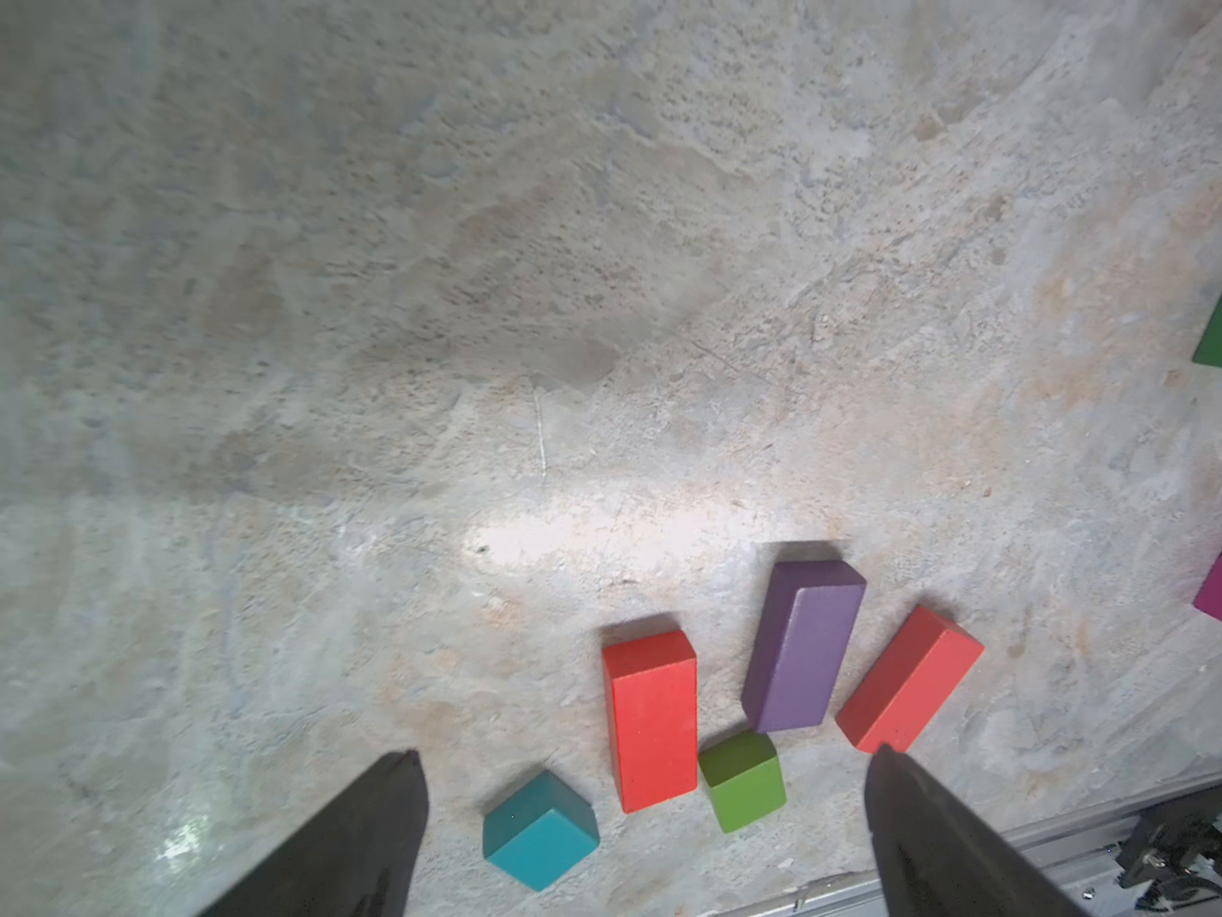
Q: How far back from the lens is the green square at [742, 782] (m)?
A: 0.194 metres
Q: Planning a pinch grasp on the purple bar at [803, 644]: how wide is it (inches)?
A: 1.2 inches
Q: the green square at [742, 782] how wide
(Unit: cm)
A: 2.8 centimetres
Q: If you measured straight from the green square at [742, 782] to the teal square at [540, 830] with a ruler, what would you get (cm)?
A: 7.5 centimetres
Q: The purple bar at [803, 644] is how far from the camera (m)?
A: 0.174 metres
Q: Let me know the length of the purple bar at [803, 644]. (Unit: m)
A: 0.062 metres
